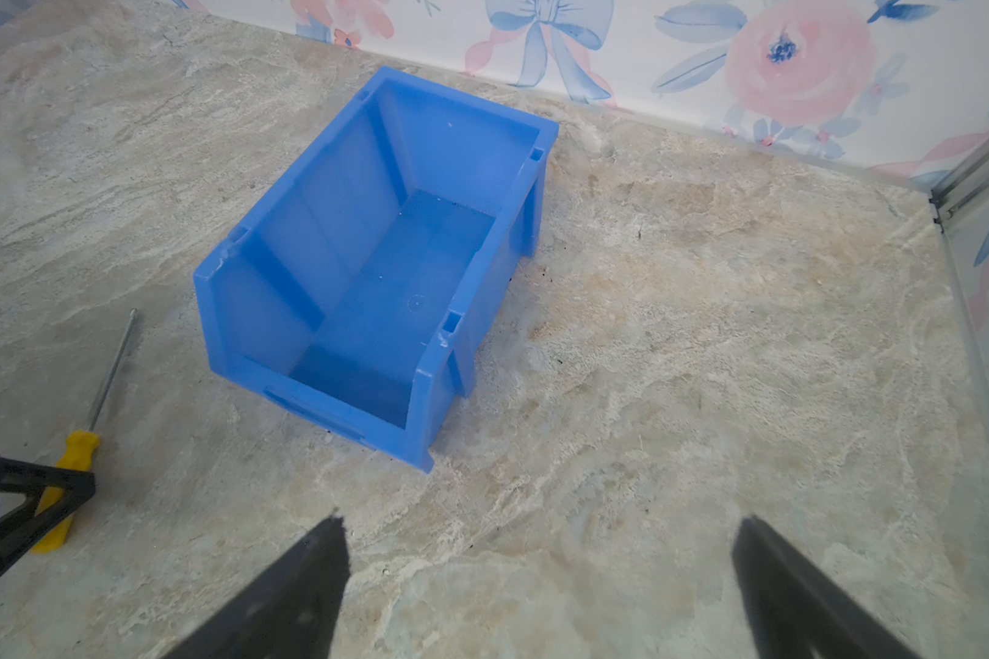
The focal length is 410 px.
Which way should the end effector shift to line up with the bin near (381, 258), left or right?

left

Quick check: fingertips to the bin near (381, 258), along the approach axis, how far (centimetres)? Round it. Number only.

29

Lateral offset, tool tip to the screwdriver near (74, 448) (centimetres)? Round it.

left 33

How far in front of the end effector tip, along its axis, is the screwdriver near (74, 448) (centimetres)? Round it. Number only.

15

